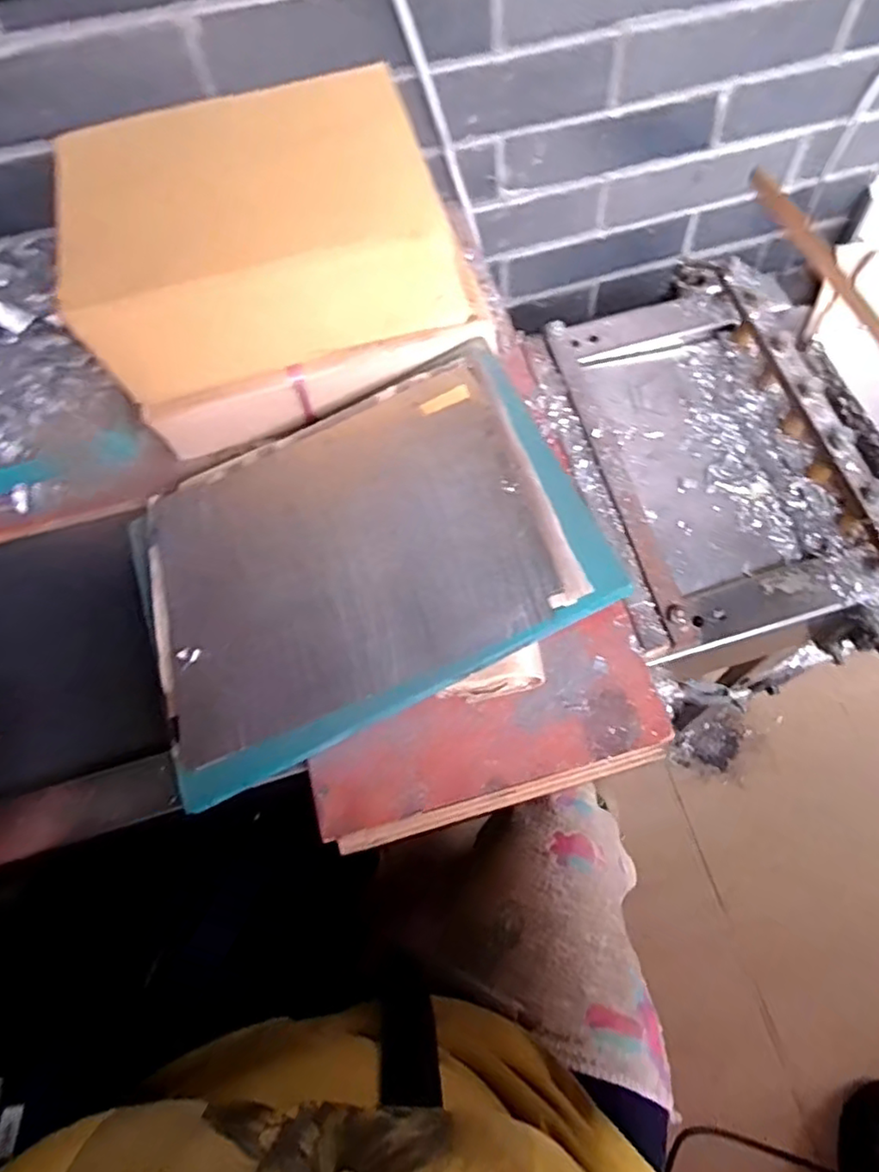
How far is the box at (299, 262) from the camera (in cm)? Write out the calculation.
Edge pixels: (67, 326), (432, 178)
Real span ≈ 30.1 cm
Span in the image = √((432 - 67)² + (326 - 178)²) = 394 px
Focal length ≈ 640 px
Depth = focal length × real span / span in the image = 640 × 30.1 / 394 = 48.9 cm
